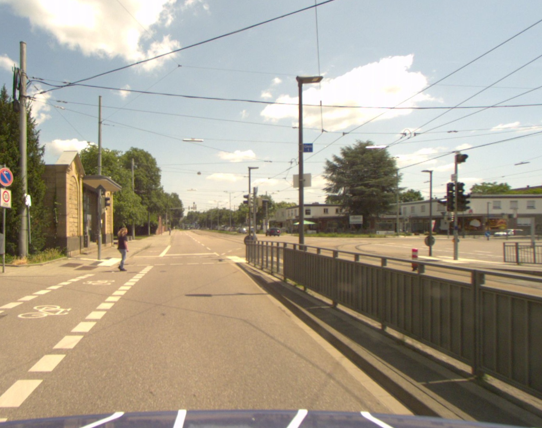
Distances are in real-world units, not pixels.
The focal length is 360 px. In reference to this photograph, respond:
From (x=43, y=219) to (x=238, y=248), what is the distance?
30.5 ft

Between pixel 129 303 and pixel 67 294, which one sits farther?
pixel 67 294

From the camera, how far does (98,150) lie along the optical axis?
29911 mm

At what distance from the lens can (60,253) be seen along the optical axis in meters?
14.9

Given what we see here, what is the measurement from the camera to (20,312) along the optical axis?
5677 millimetres

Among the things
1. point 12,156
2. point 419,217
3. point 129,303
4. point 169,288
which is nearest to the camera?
point 129,303

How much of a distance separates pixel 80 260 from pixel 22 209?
432 centimetres

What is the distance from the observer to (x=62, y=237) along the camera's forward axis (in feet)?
49.2

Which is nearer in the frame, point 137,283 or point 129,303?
point 129,303

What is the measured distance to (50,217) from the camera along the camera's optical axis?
48.9 ft

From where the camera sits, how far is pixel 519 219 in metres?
62.3

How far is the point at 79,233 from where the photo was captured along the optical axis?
17172mm

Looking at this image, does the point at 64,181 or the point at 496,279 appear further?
the point at 64,181

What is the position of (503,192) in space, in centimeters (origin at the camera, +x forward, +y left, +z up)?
(7379, -3826, 346)

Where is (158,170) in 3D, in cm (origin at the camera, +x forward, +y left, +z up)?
(5471, 1813, 699)

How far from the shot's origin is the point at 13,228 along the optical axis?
473 inches

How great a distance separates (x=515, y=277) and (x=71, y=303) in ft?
35.4

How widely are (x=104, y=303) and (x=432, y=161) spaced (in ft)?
64.2

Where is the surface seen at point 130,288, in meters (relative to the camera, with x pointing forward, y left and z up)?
(8.61, 3.64, -1.94)

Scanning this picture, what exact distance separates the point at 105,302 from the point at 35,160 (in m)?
9.92

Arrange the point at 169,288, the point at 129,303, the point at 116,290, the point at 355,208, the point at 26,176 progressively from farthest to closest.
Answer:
the point at 355,208 > the point at 26,176 > the point at 169,288 > the point at 116,290 > the point at 129,303

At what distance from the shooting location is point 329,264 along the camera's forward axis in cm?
644

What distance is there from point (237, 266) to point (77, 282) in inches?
189
